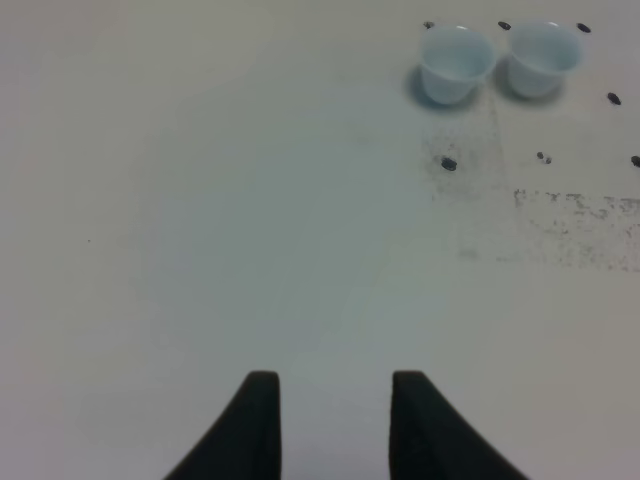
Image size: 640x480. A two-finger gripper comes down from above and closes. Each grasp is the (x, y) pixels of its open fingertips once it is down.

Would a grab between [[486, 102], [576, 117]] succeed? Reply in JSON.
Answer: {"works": false, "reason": "slips"}

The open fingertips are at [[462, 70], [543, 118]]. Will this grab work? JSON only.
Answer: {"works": false, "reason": "slips"}

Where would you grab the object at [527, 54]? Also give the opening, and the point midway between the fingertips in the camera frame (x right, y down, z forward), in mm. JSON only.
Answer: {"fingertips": [[485, 54], [581, 94]], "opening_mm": 79, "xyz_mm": [162, -133, 478]}

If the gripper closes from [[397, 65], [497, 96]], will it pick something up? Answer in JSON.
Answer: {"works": true}

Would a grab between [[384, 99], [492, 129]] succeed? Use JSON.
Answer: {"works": false, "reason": "slips"}

